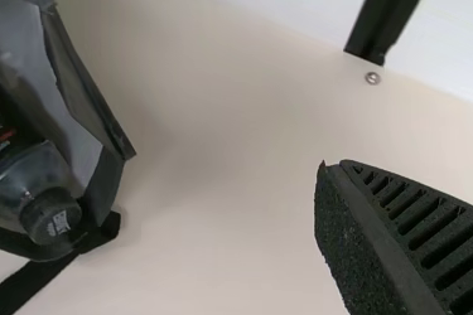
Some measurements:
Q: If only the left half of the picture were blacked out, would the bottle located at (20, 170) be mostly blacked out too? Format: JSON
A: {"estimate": "yes"}
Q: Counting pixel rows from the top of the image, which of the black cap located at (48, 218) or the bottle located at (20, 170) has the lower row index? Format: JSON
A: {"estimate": "the bottle"}
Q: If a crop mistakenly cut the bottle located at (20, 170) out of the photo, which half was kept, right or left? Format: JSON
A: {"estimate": "right"}
